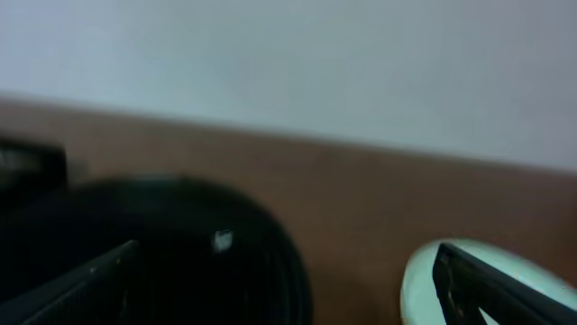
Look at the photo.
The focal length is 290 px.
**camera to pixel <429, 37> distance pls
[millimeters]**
517 mm

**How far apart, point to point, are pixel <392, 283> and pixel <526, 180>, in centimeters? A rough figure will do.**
42 cm

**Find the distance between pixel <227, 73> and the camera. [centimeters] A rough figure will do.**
59 cm

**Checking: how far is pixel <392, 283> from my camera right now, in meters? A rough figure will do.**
0.31 m

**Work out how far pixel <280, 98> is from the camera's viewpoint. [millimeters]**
596 mm

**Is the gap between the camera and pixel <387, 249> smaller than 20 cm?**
no

